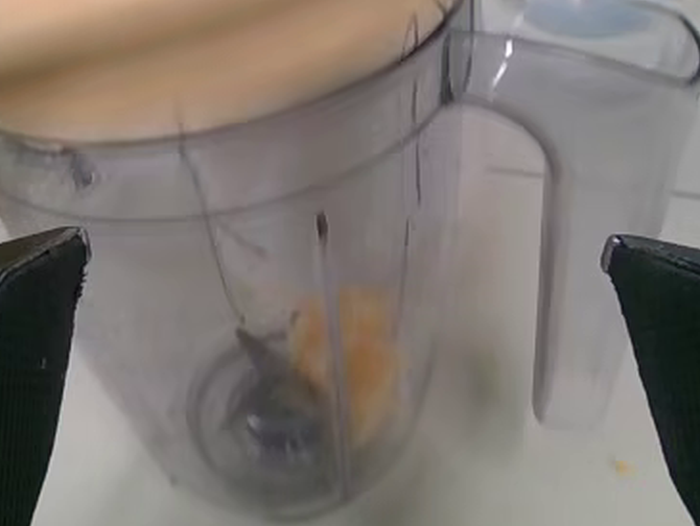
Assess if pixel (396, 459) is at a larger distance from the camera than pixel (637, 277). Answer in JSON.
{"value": true}
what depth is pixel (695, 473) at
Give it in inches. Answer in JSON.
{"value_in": 3.5}
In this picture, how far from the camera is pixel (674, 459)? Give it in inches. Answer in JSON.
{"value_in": 3.7}
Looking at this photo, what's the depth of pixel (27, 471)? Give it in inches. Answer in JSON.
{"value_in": 3.0}
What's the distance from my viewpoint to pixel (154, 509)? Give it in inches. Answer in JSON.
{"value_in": 10.4}
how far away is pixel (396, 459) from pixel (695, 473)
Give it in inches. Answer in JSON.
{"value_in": 7.5}
